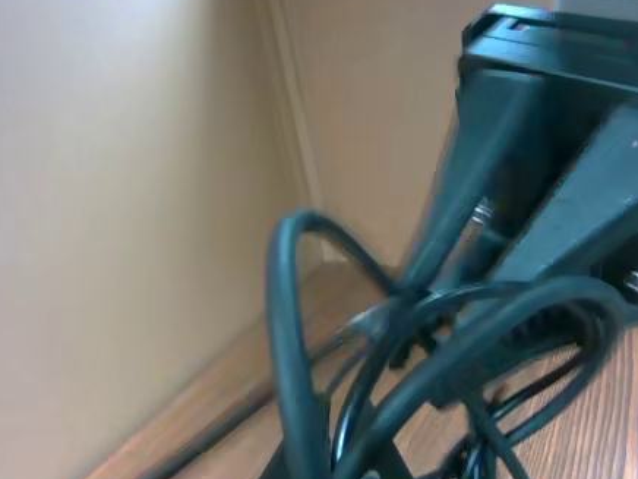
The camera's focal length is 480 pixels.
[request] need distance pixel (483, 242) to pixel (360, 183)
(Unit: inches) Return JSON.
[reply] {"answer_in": 33.7}
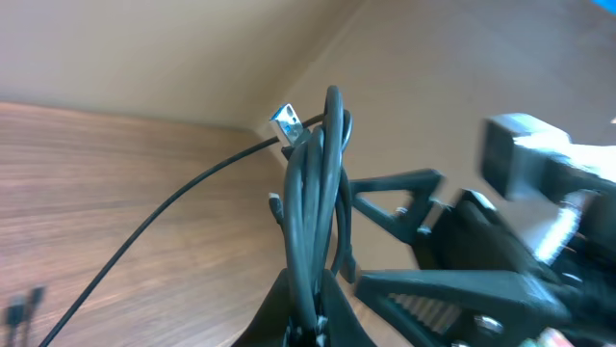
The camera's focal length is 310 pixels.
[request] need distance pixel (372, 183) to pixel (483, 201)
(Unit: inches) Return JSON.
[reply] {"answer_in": 3.2}
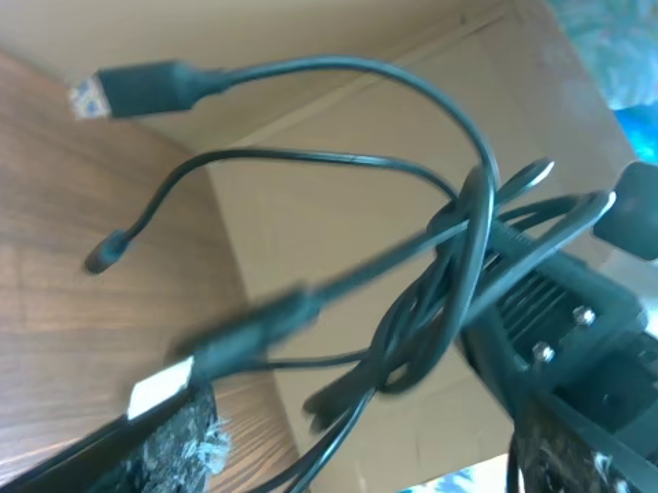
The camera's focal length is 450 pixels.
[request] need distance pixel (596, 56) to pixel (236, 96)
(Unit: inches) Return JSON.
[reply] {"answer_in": 83.0}
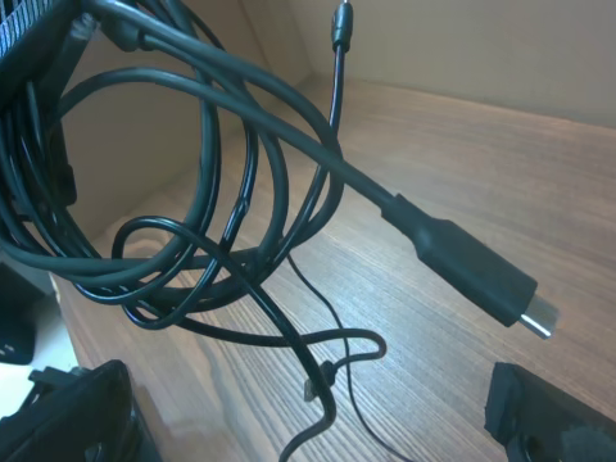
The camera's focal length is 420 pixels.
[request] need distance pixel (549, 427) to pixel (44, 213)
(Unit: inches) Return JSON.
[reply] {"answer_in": 5.6}
